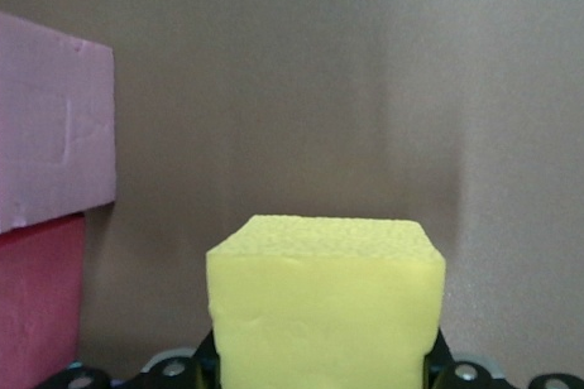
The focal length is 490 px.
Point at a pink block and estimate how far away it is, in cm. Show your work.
Pixel: (33, 86)
Opposite edges: (34, 24), (34, 222)
Span in pixels = 222 − 24 = 198 px
Physical span ≈ 5.8 cm
Distance from the camera = focal length × physical span / span in pixels = 490 × 5.8 / 198 = 14.4 cm
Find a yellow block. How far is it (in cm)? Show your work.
Pixel: (325, 305)
Opposite edges: (215, 335), (435, 335)
Span in pixels = 435 − 215 = 220 px
Physical span ≈ 5.5 cm
Distance from the camera = focal length × physical span / span in pixels = 490 × 5.5 / 220 = 12.2 cm
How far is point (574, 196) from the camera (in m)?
0.19
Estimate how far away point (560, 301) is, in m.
0.19
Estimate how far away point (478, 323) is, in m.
0.19
